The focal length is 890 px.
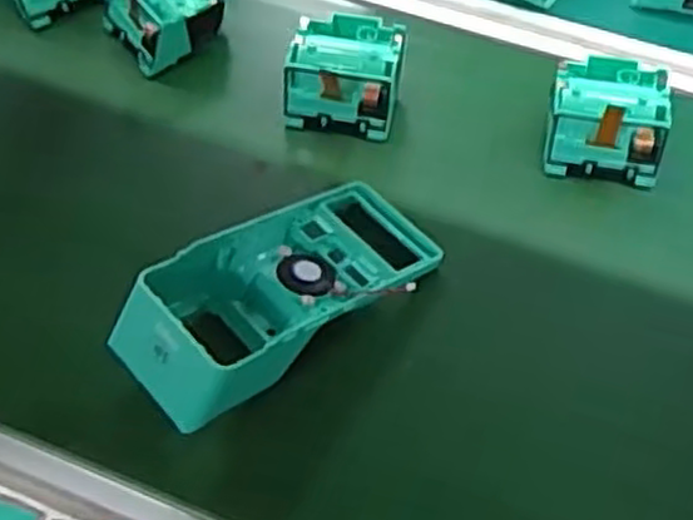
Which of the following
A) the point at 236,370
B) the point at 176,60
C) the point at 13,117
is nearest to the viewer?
the point at 236,370

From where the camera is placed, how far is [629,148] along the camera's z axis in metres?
0.575

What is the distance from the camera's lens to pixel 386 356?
1.680 feet

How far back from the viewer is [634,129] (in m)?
0.572

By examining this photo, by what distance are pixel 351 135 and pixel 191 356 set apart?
226 millimetres

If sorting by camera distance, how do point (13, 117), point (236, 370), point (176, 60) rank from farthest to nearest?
point (13, 117), point (176, 60), point (236, 370)

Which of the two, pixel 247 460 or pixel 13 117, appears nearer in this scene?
pixel 247 460

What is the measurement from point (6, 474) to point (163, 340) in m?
0.111

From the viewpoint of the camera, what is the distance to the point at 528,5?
0.682 m

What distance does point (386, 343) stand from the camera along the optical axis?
51.6cm

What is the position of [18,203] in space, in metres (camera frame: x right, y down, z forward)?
(-0.312, -0.054, 0.858)

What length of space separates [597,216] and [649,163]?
4.8 centimetres

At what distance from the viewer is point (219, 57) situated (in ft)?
2.224

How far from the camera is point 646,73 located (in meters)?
0.595

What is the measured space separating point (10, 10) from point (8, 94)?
0.077 meters

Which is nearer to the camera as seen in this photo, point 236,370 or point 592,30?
point 236,370

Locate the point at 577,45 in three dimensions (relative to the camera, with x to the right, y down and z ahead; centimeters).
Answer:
(16.5, -15.3, 63.3)

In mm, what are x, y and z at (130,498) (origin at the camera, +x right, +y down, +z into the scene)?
(-111, 123, 462)

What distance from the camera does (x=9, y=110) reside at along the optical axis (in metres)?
0.784

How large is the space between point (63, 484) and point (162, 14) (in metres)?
0.339

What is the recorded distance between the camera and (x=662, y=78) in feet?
1.930

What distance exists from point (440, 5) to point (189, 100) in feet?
0.675
